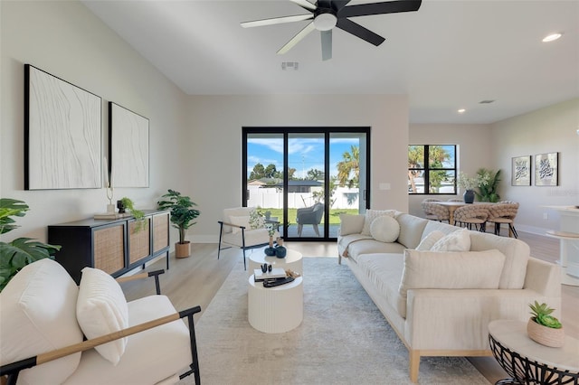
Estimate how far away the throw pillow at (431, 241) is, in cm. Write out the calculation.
Edges: (439, 230), (420, 250)
True size ≈ 23.8 cm
Size in the image = √((439 - 420)² + (250 - 230)²) = 28 px
Focal length ≈ 260 px
Depth = focal length × true size / size in the image = 260 × 23.8 / 28 = 221.0 cm
